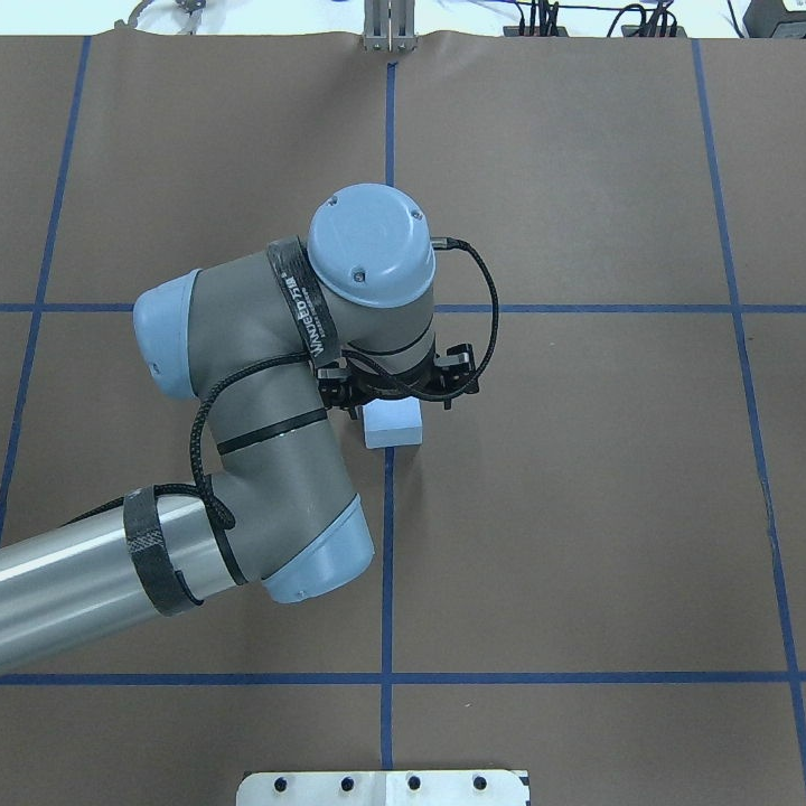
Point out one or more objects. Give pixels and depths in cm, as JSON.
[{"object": "aluminium frame post", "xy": [389, 25], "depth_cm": 99.2}]
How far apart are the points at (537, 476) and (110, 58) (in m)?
0.762
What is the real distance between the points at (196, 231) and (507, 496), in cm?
48.2
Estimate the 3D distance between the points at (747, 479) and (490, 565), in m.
0.290
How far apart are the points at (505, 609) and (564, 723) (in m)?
0.118
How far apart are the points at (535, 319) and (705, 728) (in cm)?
45.4
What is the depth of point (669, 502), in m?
0.825
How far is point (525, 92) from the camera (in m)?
1.013
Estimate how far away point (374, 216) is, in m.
0.475
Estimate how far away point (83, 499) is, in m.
0.819
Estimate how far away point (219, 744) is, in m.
0.735
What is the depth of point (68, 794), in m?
0.716
